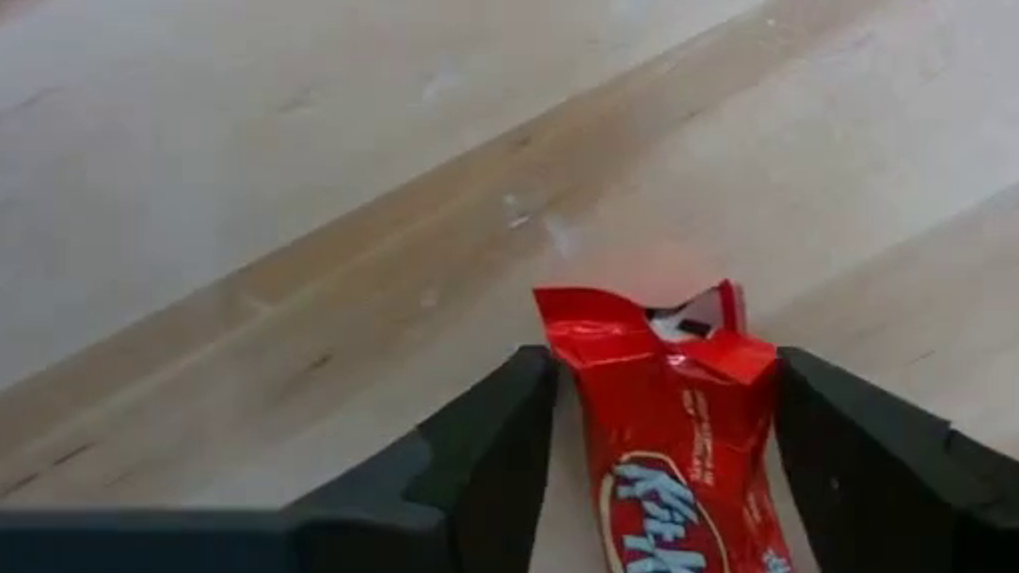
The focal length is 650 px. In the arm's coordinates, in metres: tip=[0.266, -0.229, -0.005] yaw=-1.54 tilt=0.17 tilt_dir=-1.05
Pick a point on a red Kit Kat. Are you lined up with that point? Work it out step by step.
Red Kit Kat: pixel (683, 483)
Going straight down, the gripper lands at: (664, 373)
Error right in the image ≈ 0.000 m
Error up in the image ≈ -0.012 m
Image right, in the arm's axes = (cos(yaw), sin(yaw)) = (cos(-1.54), sin(-1.54)) = (0.031, -1.000)
Image up, in the arm's axes = (-sin(yaw), cos(yaw)) = (1.000, 0.031)
Move = error right * image right + error up * image up = 0.000 * (0.031, -1.000) + (-0.012) * (1.000, 0.031) = (-0.012, 0.000) m
Target = tip + move = (0.266, -0.229) + (-0.012, 0.000) = (0.254, -0.229) m
Distance to move = sqrt((-0.012)^2 + 0.000^2) = 0.012 m
Lined up (within 0.02 m)? 0.012 < 0.02, so yes
